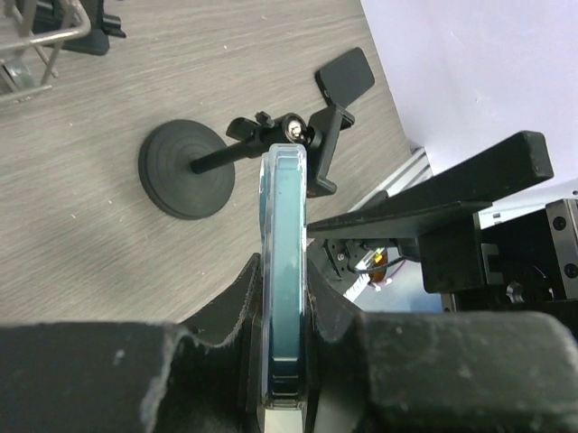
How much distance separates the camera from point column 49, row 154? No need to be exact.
roughly 12 inches

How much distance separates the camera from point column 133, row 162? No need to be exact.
roughly 14 inches

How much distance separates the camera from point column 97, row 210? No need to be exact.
roughly 13 inches

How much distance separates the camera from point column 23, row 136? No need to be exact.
roughly 12 inches

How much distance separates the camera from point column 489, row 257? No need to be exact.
roughly 7 inches

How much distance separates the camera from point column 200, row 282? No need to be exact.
roughly 16 inches

